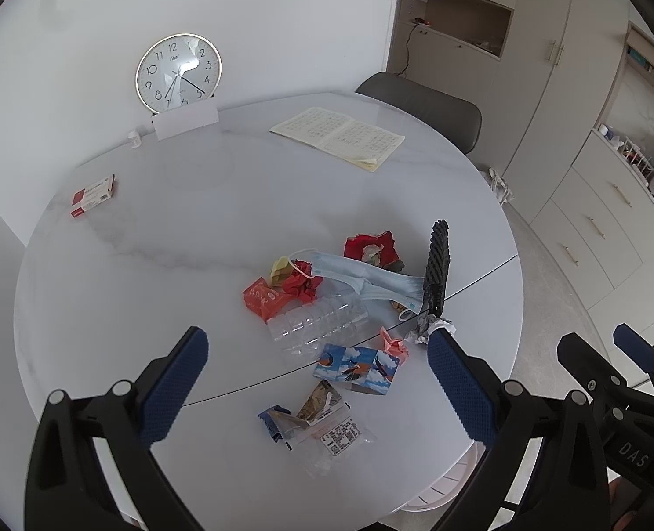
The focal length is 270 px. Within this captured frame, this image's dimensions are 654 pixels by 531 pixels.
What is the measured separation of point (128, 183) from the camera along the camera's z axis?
0.51 meters

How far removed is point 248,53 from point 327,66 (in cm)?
28.6

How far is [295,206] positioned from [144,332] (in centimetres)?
34.3

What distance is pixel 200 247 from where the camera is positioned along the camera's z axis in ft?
1.40

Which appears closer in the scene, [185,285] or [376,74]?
[185,285]

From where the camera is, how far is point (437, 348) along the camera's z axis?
0.10m

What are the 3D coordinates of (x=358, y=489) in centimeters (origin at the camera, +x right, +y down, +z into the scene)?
(4.3, 28.1, 25.2)

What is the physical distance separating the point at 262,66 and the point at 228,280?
2.239 ft

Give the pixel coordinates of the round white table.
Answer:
(190, 236)

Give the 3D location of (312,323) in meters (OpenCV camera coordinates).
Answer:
(-0.020, 0.081, 0.372)

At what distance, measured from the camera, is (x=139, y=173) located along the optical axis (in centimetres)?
53.2

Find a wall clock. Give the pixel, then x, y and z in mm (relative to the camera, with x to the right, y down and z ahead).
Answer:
(178,73), at (-407, -530, 524)

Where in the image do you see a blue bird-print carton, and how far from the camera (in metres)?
[357, 368], 0.306 metres

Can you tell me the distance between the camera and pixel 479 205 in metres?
0.54

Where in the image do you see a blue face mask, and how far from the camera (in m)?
(366, 276), 0.372 m

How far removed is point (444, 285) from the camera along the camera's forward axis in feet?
1.11

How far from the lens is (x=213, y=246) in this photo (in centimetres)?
43.0

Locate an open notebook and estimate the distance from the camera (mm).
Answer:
(337, 137), 635 mm

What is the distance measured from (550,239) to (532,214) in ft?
0.73

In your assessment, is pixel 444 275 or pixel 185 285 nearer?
pixel 444 275

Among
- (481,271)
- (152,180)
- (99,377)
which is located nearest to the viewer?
(99,377)

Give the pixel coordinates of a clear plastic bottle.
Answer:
[317, 322]

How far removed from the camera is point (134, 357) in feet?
1.03
